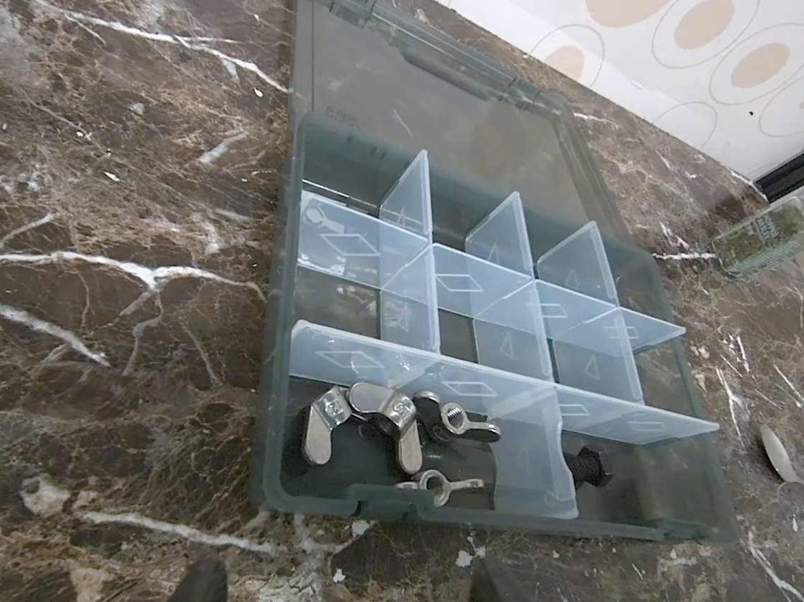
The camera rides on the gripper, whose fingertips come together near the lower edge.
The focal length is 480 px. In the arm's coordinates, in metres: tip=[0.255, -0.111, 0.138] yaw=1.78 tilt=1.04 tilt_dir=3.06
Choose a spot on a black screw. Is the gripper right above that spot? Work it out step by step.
Black screw: at (585, 466)
Spot straight below the gripper: (199, 596)
Error right in the image ≈ 0.223 m
Error up in the image ≈ 0.065 m
Image right, in the arm's axes = (cos(yaw), sin(yaw)) = (cos(1.78), sin(1.78)) = (-0.208, 0.978)
Image up, in the arm's axes = (-sin(yaw), cos(yaw)) = (-0.978, -0.208)
Move = error right · image right + error up · image up = 0.223 · (-0.208, 0.978) + 0.065 · (-0.978, -0.208) = (-0.110, 0.205) m
Target = tip + move = (0.255, -0.111) + (-0.110, 0.205) = (0.145, 0.094) m
Length of the move = √((-0.110)² + 0.205²) = 0.233 m
Lined up (within 0.02 m)? 0.233 ≥ 0.02, so no
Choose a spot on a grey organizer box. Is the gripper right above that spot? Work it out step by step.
Grey organizer box: at (270, 407)
Spot straight below the gripper: (199, 596)
Error right in the image ≈ 0.010 m
Error up in the image ≈ 0.063 m
Image right, in the arm's axes = (cos(yaw), sin(yaw)) = (cos(1.78), sin(1.78)) = (-0.208, 0.978)
Image up, in the arm's axes = (-sin(yaw), cos(yaw)) = (-0.978, -0.208)
Move = error right · image right + error up · image up = 0.010 · (-0.208, 0.978) + 0.063 · (-0.978, -0.208) = (-0.064, -0.003) m
Target = tip + move = (0.255, -0.111) + (-0.064, -0.003) = (0.191, -0.114) m
Length of the move = √((-0.064)² + (-0.003)²) = 0.064 m
Lined up (within 0.02 m)? 0.064 ≥ 0.02, so no
